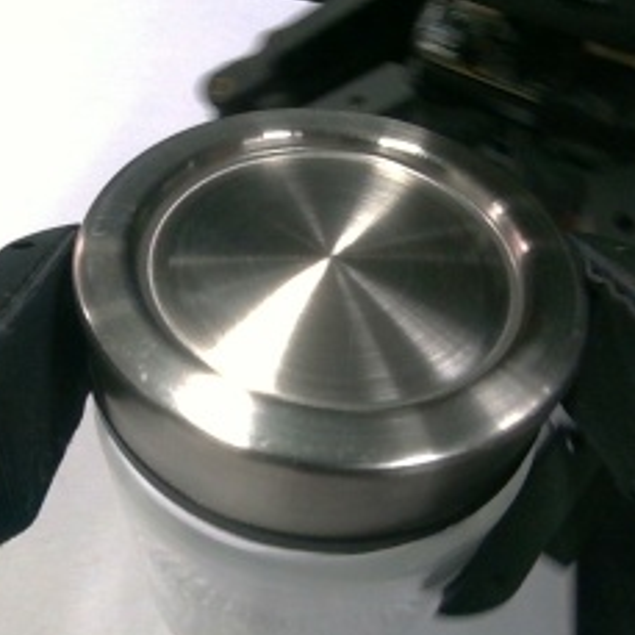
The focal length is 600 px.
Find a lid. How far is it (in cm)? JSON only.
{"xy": [331, 289], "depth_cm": 8.4}
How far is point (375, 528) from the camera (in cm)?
7.5
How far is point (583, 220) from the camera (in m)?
0.107
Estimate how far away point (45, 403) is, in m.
0.086
